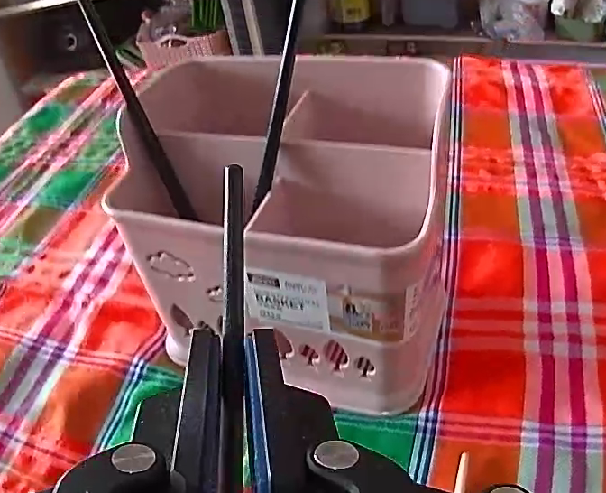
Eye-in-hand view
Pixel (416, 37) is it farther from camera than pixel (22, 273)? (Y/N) Y.
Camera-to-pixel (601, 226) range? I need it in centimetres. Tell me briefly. 33.8 centimeters or so.
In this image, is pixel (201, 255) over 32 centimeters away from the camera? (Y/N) N.
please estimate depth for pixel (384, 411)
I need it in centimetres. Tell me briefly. 26.7 centimeters from the camera.
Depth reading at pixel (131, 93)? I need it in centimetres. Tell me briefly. Close to 24.8 centimeters.
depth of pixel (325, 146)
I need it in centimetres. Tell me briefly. Close to 23.1 centimeters.
